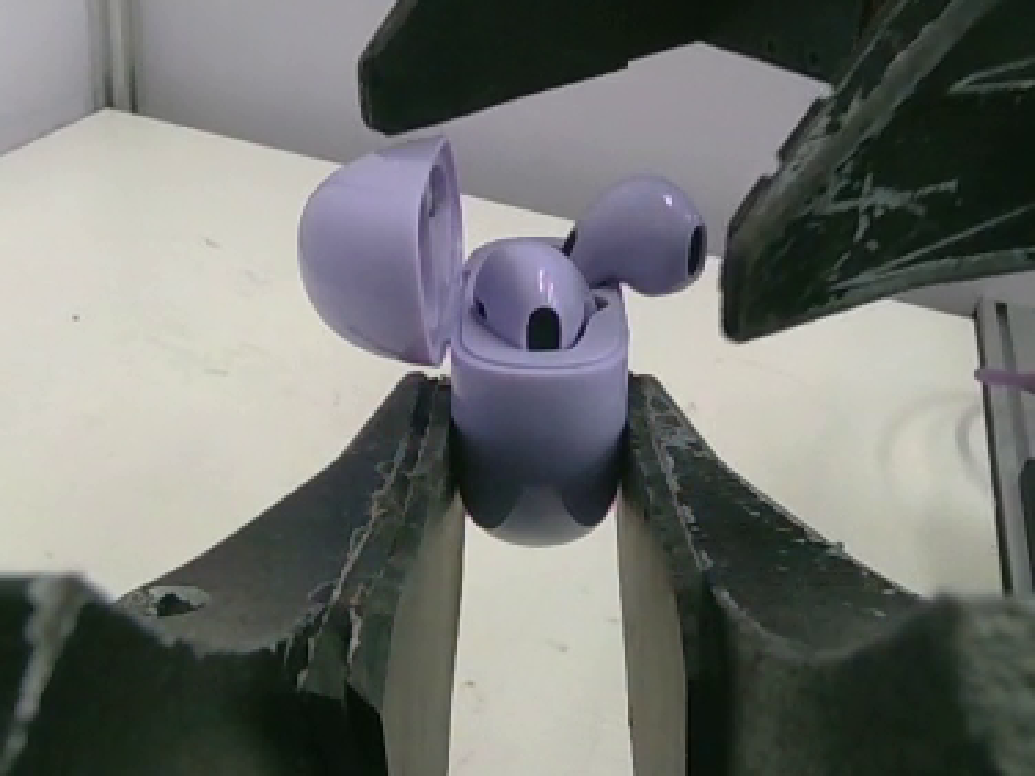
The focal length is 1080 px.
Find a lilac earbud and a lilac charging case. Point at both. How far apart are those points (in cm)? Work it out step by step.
Lilac earbud: at (639, 238), depth ~ 12.5 cm
Lilac charging case: at (383, 238), depth ~ 11.8 cm
Gap in the image plane ~ 2.9 cm
Depth gap = 12.5 - 11.8 = 0.7 cm
Total distance = sqrt(gap in the image plane**2 + depth gap**2) = sqrt(2.9**2 + 0.7**2) = 3.0 cm
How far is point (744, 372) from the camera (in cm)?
65.1
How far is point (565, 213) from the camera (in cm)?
84.6
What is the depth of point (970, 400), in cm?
65.6
